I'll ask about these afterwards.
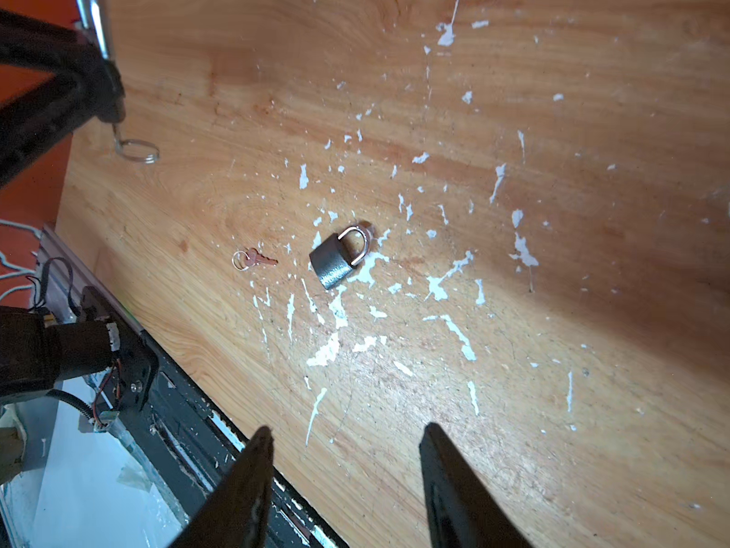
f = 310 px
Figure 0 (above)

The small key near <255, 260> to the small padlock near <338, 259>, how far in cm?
10.0cm

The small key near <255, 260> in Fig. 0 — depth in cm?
28.3cm

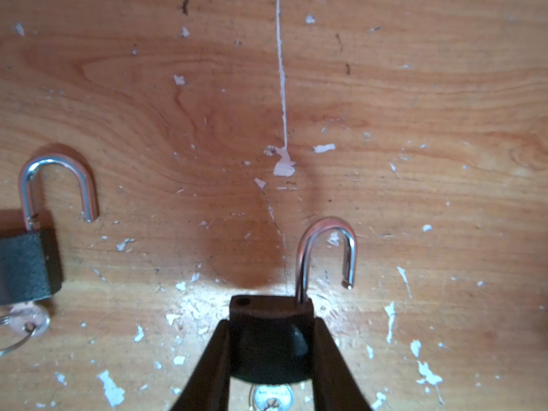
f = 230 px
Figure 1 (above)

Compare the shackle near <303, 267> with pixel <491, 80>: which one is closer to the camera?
the shackle near <303, 267>

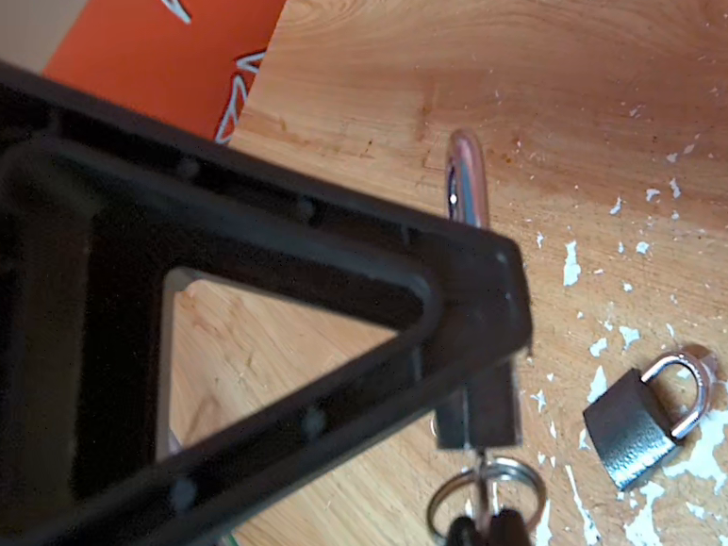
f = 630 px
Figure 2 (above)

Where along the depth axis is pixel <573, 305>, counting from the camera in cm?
27.9cm

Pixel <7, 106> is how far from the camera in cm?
8.4cm

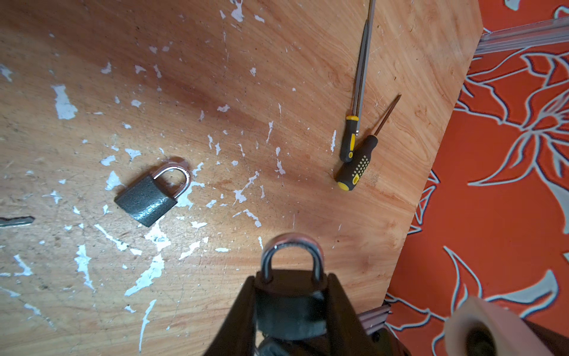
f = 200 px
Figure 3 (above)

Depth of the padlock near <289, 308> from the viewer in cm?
8.0cm

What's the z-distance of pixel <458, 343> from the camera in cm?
10.1cm

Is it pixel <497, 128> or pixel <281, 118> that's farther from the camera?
pixel <497, 128>

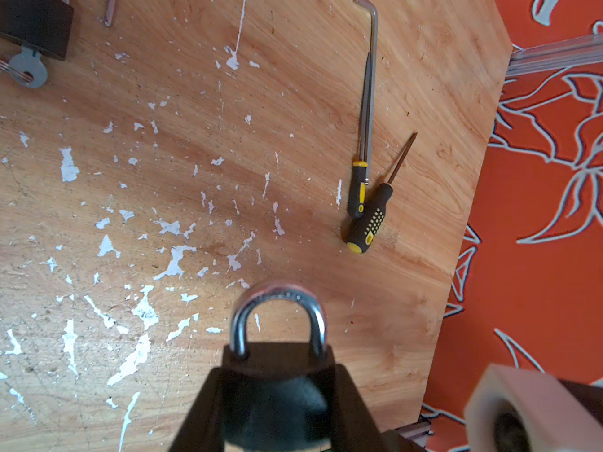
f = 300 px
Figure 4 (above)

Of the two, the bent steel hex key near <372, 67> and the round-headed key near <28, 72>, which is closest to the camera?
the round-headed key

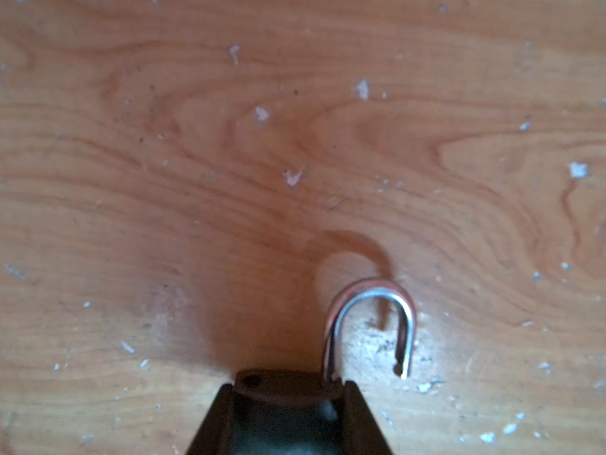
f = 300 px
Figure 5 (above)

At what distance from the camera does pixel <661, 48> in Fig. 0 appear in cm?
15.9cm

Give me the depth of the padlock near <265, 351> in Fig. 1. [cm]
8.5cm

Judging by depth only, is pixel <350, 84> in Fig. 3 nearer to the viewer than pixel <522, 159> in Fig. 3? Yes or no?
yes

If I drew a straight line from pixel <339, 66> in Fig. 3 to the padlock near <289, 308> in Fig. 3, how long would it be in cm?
25.7cm

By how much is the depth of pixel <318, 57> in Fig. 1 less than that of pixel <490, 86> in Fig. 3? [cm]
42.0cm

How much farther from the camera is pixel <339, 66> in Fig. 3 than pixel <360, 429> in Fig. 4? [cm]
18.3cm

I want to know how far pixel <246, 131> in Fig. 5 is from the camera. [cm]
8.1cm

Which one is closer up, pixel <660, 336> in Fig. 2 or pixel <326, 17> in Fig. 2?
pixel <660, 336> in Fig. 2

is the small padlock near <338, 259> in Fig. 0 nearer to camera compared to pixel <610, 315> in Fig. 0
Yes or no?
no

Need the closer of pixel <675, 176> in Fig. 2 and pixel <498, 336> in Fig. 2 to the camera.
pixel <498, 336> in Fig. 2

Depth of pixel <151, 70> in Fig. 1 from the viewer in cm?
9.9cm

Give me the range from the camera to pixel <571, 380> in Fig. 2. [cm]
27.2cm

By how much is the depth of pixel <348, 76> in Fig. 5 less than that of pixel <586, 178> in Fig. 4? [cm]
49.9cm

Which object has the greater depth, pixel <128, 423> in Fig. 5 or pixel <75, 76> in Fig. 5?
pixel <128, 423> in Fig. 5

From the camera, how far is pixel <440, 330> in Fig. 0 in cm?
20.8cm

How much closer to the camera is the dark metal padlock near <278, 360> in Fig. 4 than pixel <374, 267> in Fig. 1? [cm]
3.9cm

